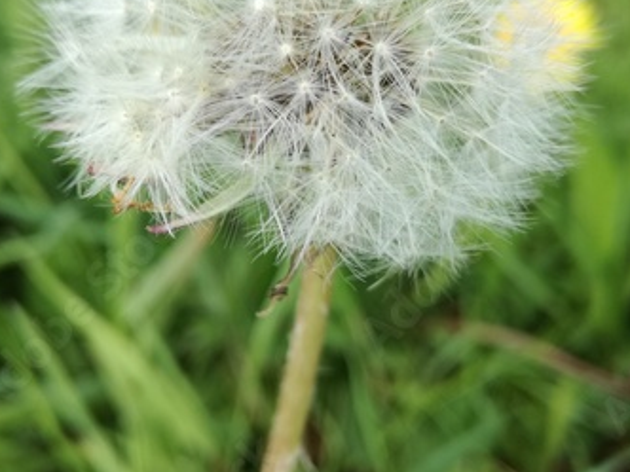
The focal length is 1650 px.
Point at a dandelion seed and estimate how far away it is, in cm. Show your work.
Position in the image: (317, 50)
Endpoints: (52, 27), (579, 69)
Apparent size = √((579 − 52)² + (69 − 27)²) = 529 px
Physical size ≈ 4.7 cm
Distance from the camera = focal length × physical size ÷ apparent size = 1650 × 4.7 ÷ 529 = 14.7 cm
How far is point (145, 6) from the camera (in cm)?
15.1
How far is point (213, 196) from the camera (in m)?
0.140
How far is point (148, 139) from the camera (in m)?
0.144
